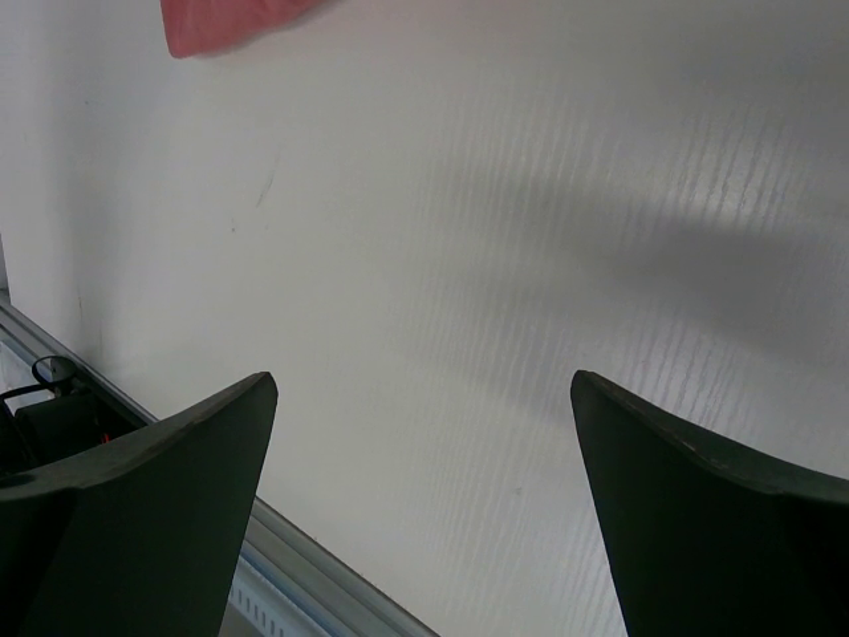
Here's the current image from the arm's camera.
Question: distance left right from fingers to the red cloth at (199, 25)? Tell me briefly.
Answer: My estimate is 13.2 centimetres left.

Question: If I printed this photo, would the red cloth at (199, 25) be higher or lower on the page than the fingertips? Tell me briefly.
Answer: In the photo, the red cloth at (199, 25) appears higher than the fingertips.

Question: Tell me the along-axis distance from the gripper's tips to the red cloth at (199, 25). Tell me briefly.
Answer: Close to 24.6 centimetres.

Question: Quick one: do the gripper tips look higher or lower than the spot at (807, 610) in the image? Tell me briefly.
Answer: In the image, the gripper tips appear higher than the spot at (807, 610).

